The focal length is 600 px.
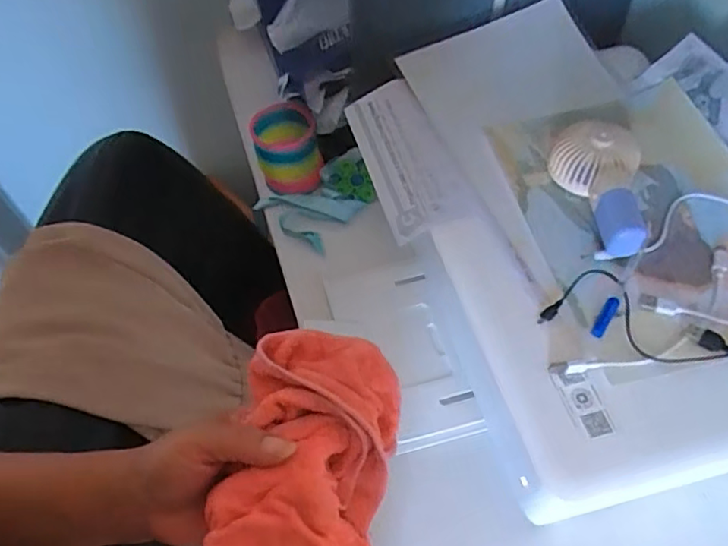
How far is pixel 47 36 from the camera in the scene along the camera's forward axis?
879 millimetres

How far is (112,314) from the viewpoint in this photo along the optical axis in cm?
52.0

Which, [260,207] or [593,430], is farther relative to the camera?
[260,207]

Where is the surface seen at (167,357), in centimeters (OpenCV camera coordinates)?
(-18.2, 7.9, 54.1)

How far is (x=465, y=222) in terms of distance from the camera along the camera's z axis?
572mm

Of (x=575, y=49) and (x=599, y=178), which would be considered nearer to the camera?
(x=599, y=178)

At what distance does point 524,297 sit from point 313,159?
37.4cm

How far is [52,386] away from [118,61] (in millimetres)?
604

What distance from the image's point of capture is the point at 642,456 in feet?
1.483

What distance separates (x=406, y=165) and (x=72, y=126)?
735 mm

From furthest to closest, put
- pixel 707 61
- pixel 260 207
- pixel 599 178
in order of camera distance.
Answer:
pixel 260 207 > pixel 707 61 > pixel 599 178

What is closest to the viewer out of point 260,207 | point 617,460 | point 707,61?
point 617,460

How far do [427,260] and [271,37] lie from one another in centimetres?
34.4

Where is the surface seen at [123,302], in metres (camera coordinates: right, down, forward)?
(-0.218, 0.028, 0.530)

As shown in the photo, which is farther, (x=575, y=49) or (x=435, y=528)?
(x=575, y=49)

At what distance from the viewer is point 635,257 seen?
538 mm

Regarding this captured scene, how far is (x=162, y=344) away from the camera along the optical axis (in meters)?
0.543

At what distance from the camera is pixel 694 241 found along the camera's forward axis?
0.556 metres

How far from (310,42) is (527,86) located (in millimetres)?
277

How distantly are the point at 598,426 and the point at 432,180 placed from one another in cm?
27.1

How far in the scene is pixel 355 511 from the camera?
0.330m

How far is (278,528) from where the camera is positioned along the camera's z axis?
0.977 ft

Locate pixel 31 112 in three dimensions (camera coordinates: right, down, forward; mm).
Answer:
(-586, -280, 1037)
